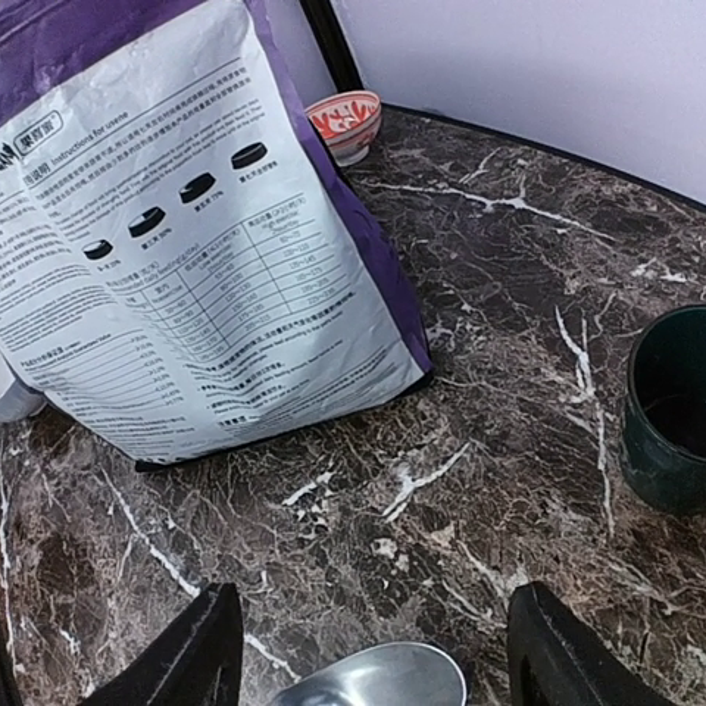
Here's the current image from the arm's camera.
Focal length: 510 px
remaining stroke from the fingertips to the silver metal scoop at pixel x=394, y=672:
53 mm.
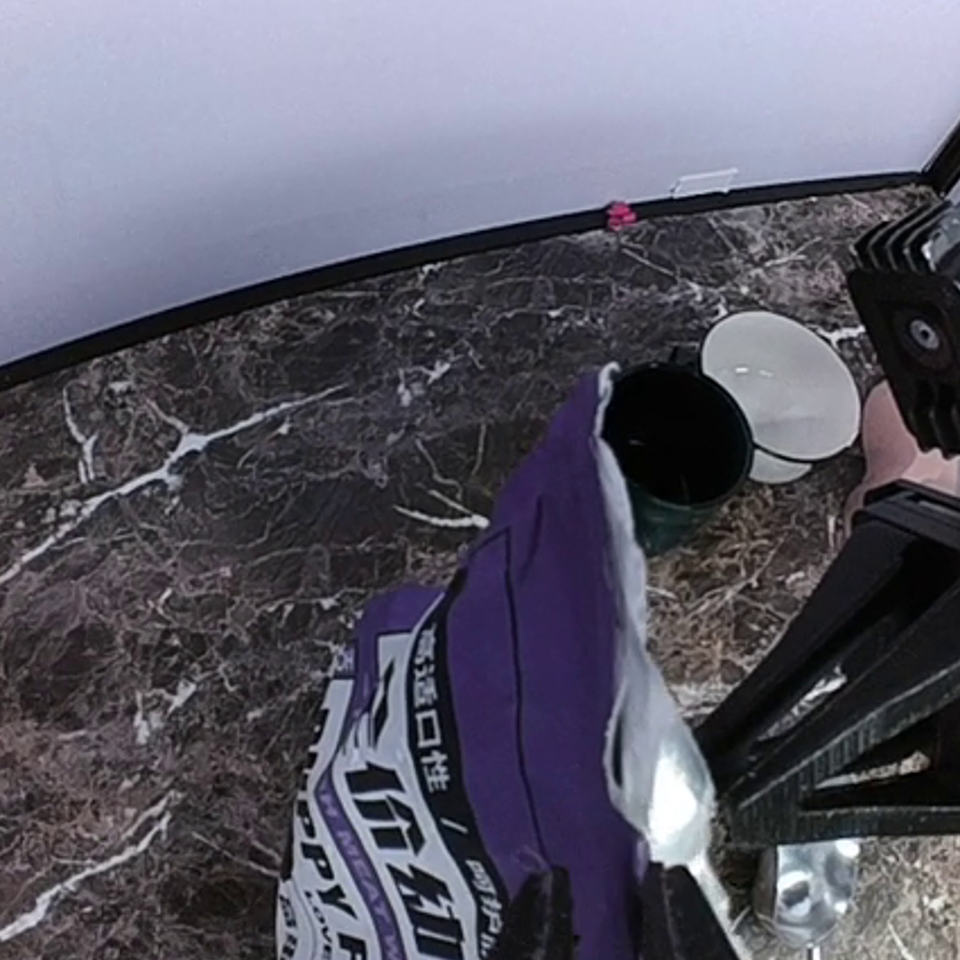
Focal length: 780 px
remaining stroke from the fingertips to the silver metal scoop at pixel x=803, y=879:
186 mm.
